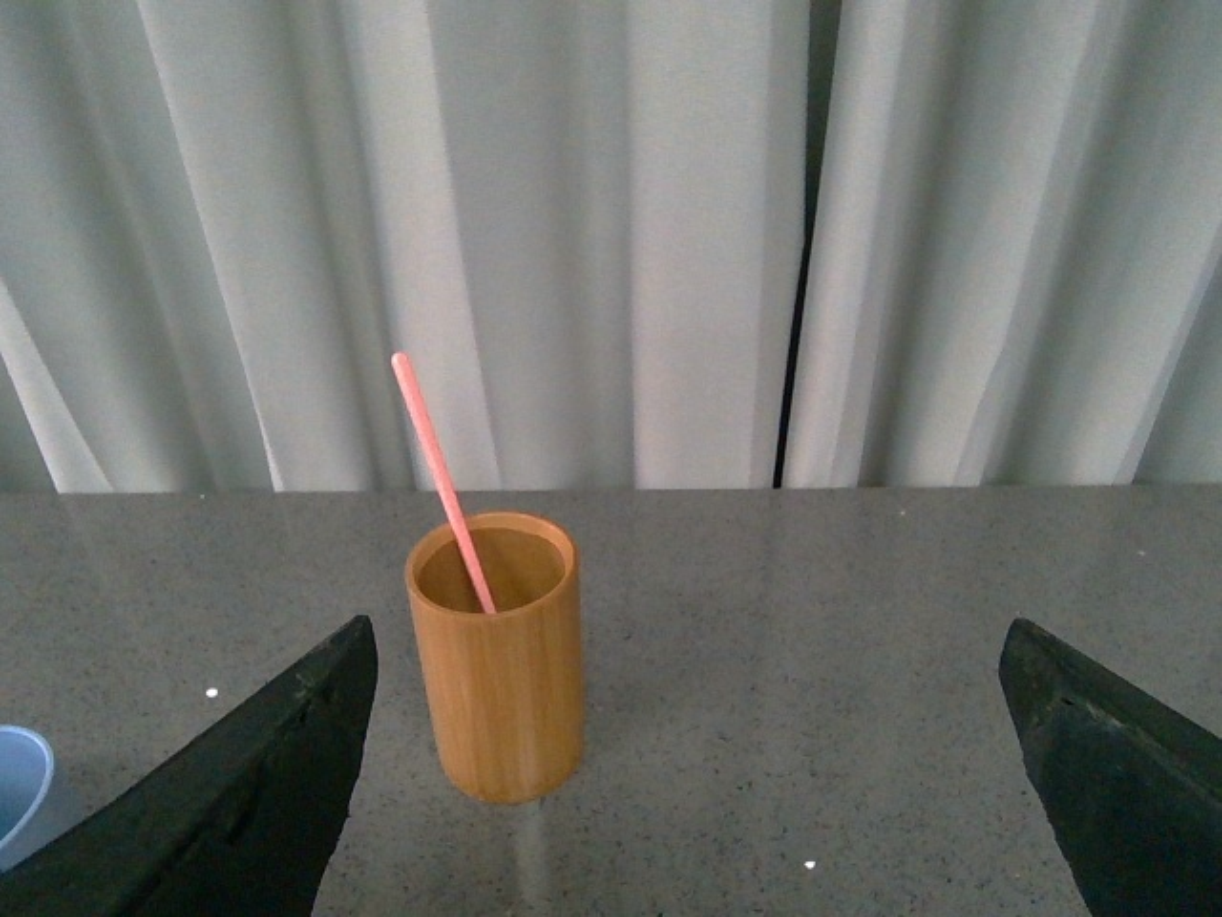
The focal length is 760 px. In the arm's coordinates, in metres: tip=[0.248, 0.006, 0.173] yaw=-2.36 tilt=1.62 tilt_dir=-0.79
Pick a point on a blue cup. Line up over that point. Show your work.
Blue cup: pixel (41, 807)
Where the gripper would land: below the picture
Gap right in the picture ≈ -0.223 m
Gap up in the picture ≈ 0.112 m
Picture right, in the arm's axes = (cos(yaw), sin(yaw)) = (cos(-2.36), sin(-2.36)) = (-0.710, -0.704)
Picture up, in the arm's axes = (-sin(yaw), cos(yaw)) = (0.704, -0.710)
Move = gap right × picture right + gap up × picture up = -0.223 × (-0.710, -0.704) + 0.112 × (0.704, -0.710) = (0.237, 0.077) m
Target = tip + move = (0.248, 0.006) + (0.237, 0.077) = (0.485, 0.083) m
Distance to move = √(0.237² + 0.077²) = 0.249 m
Lined up before the move (within 0.02 m)? 0.249 ≥ 0.02, so no
